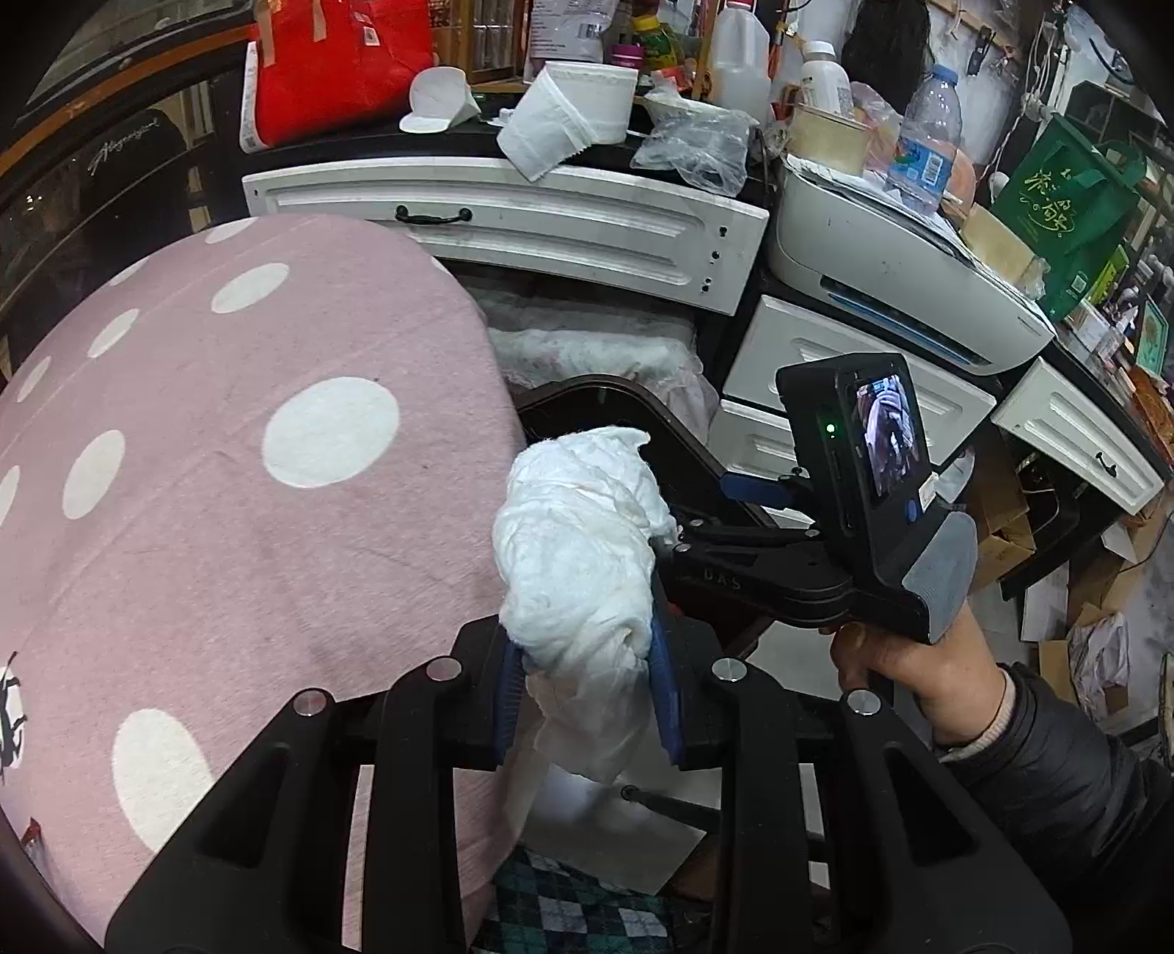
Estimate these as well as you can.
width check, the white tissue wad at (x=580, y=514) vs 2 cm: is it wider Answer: yes
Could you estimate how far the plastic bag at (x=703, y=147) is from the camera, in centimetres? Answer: I'd estimate 33 cm.
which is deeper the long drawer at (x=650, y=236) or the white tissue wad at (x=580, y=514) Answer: The farther one is the long drawer.
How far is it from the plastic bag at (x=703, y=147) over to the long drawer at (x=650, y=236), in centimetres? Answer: Approximately 13 cm.
